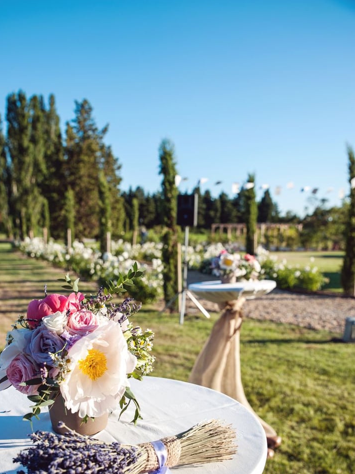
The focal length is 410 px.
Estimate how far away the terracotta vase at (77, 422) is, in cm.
131.4
